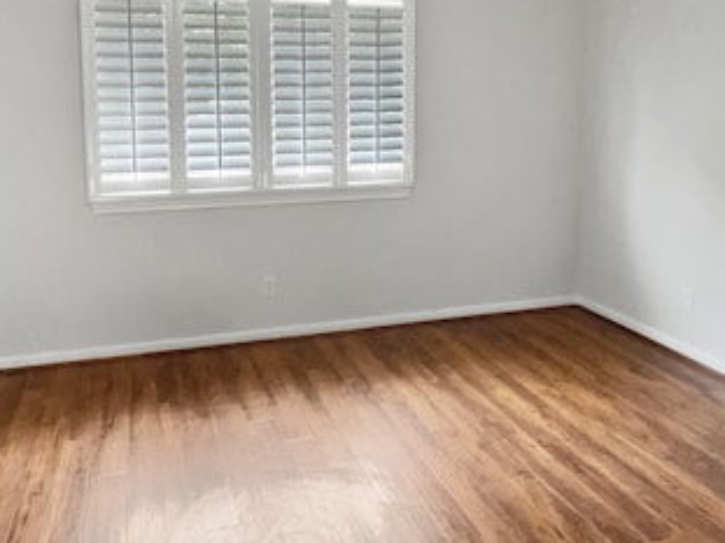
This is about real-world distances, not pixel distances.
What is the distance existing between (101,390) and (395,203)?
1990 mm

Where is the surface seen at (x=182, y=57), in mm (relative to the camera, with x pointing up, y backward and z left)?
(1219, -4496, 1000)

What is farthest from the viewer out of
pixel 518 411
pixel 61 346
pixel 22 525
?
pixel 61 346

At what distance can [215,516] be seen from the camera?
3002mm

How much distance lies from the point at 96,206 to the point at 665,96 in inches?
130

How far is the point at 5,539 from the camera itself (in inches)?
116

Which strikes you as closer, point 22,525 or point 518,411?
point 22,525

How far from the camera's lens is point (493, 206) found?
17.2ft

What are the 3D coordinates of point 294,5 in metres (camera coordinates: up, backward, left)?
(1.58, -4.62, 0.39)

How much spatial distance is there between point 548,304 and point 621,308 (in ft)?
1.85

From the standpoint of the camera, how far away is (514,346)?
472 cm

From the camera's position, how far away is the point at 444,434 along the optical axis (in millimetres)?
3581

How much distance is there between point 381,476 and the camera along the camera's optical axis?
3233mm

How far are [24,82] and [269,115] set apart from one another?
1288 mm

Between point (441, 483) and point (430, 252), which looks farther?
point (430, 252)

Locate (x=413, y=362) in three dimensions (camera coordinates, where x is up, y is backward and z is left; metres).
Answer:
(-0.50, -4.50, -0.30)

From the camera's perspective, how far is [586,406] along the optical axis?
12.5 ft

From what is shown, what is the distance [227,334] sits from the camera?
492 cm

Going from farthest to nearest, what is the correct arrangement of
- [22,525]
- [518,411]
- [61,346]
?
[61,346] > [518,411] > [22,525]

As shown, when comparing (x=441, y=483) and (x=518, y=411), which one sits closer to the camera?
(x=441, y=483)

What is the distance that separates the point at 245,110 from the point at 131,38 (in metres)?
0.72

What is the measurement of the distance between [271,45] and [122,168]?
43.0 inches

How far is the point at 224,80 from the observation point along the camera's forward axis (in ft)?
15.0
